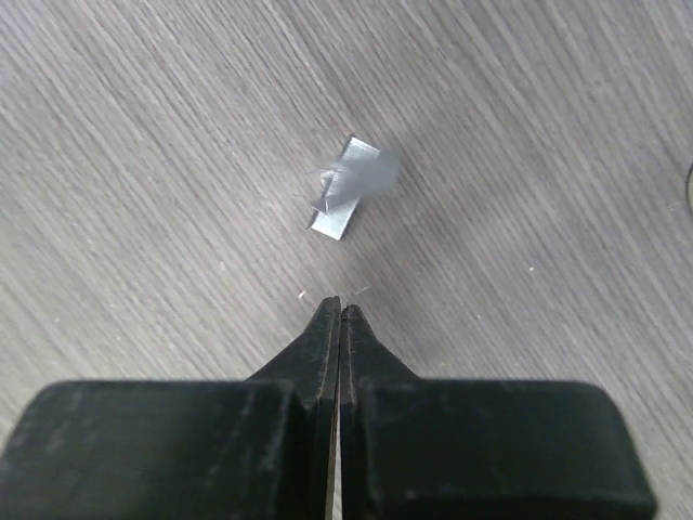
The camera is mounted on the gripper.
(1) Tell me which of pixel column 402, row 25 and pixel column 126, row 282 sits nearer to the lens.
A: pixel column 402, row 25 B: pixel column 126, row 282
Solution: A
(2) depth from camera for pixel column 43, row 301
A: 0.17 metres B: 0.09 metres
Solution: A
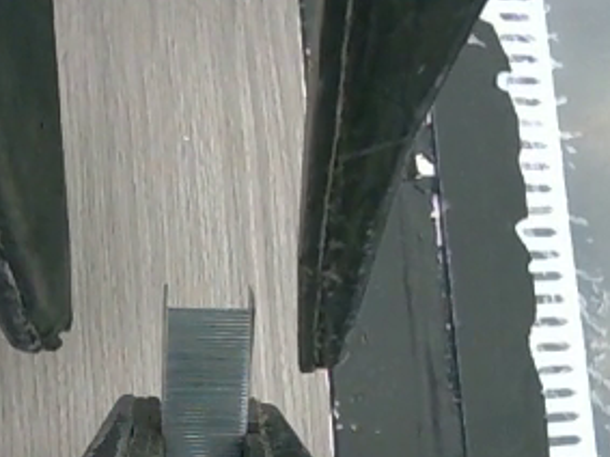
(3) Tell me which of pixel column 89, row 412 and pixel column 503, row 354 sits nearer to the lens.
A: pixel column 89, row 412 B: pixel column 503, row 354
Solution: A
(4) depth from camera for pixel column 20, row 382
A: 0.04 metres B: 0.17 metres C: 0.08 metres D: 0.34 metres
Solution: D
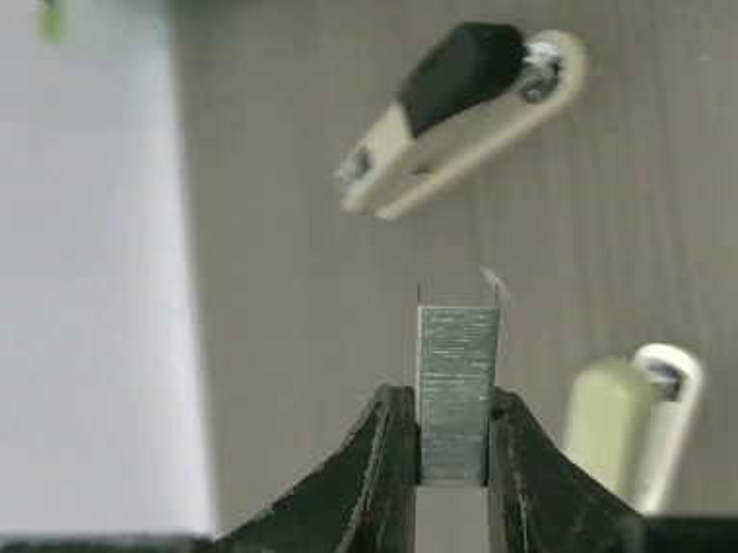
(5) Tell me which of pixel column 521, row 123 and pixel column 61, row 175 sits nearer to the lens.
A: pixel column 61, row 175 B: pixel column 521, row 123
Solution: B
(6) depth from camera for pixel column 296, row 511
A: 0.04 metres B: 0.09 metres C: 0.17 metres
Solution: B
